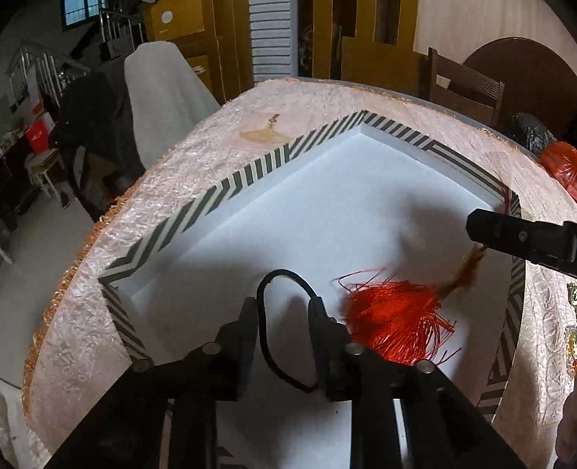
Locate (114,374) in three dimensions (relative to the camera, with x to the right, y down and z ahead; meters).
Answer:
(-0.115, 0.091, 0.103)

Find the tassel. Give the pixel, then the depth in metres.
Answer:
(395, 319), 0.120 metres

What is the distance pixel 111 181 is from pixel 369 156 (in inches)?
35.36

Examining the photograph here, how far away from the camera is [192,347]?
0.394ft

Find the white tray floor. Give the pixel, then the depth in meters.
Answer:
(322, 200), 0.198 meters

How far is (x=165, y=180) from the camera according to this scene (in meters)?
0.226

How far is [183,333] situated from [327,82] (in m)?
0.577

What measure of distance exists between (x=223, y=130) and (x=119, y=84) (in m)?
0.578

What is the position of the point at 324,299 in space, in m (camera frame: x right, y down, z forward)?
(0.022, 0.040, 0.141)

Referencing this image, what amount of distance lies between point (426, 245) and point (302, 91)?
0.398 metres

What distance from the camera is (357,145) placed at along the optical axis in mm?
261

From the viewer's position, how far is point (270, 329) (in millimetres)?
129

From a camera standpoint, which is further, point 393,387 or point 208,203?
point 208,203

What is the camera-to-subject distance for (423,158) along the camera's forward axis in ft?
0.792

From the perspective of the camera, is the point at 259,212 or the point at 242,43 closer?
the point at 259,212

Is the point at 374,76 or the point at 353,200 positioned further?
the point at 374,76

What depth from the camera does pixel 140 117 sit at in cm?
56.1

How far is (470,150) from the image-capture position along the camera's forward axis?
30.2 centimetres

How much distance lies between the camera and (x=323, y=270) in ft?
0.509
